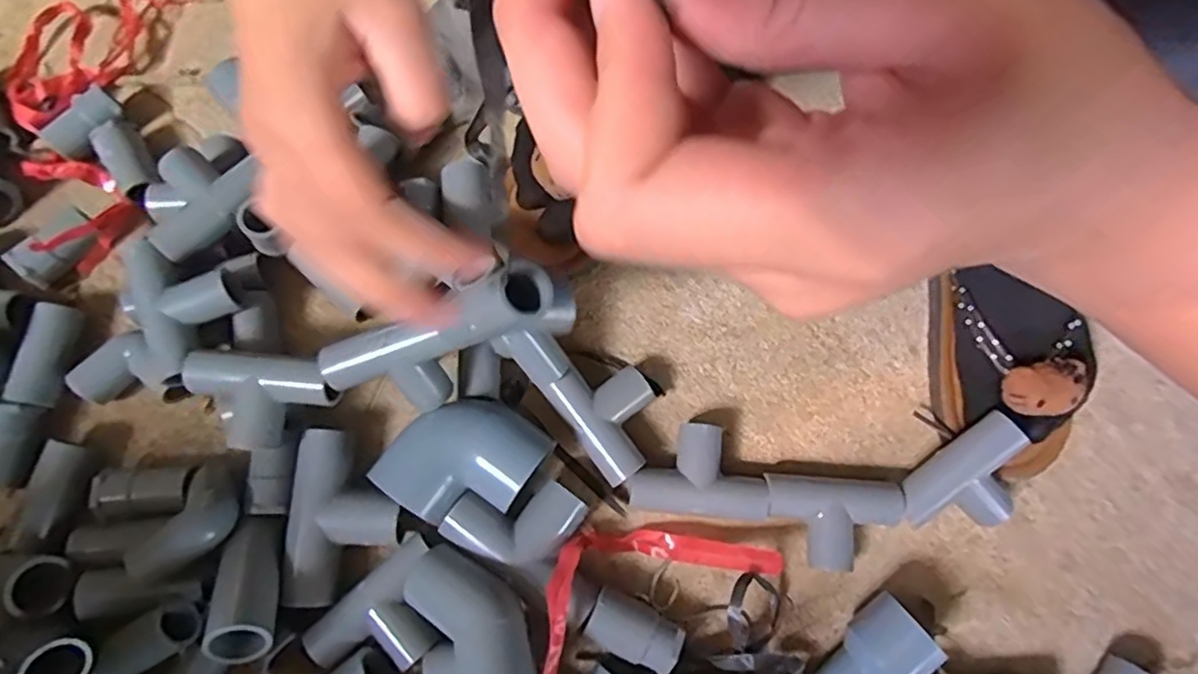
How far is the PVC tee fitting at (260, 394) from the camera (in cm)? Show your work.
Edges: (191, 392), (337, 392)
Physical size ≈ 8.8 cm
Size in pixels = 337 − 191 = 146 px
Focal length ≈ 650 px
Depth = focal length × physical size / size in pixels = 650 × 8.8 / 146 = 39.2 cm
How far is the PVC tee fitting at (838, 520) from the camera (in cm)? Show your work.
Edges: (770, 508), (902, 517)
Physical size ≈ 8.5 cm
Size in pixels = √((902 − 770)² + (517 − 508)²) = 132 px
Depth = focal length × physical size / size in pixels = 650 × 8.5 / 132 = 41.9 cm
